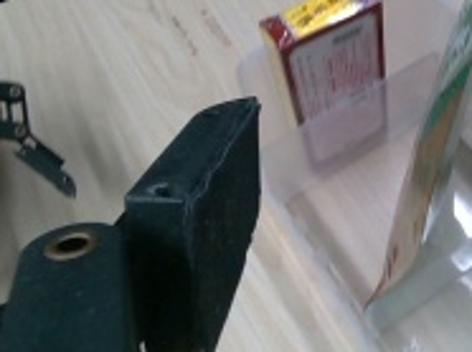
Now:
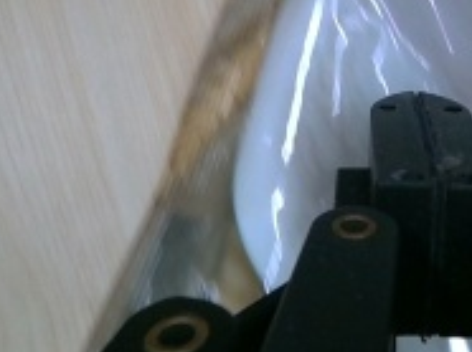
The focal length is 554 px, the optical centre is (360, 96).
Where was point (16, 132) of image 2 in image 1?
out of view
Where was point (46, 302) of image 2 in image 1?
out of view
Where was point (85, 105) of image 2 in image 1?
out of view
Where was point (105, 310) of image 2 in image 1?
out of view
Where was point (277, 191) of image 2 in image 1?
out of view
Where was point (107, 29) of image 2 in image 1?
out of view
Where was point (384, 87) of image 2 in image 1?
out of view
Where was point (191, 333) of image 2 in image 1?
on the gripper
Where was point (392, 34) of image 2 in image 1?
out of view
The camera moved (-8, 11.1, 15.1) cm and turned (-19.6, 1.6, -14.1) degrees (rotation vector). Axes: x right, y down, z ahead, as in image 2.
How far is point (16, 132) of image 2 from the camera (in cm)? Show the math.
In image 1: out of view, so can't triangulate
Depth by eye ≈ 13.3 cm
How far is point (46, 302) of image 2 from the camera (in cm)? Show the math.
In image 1: out of view, so can't triangulate
Depth by eye ≈ 12.2 cm
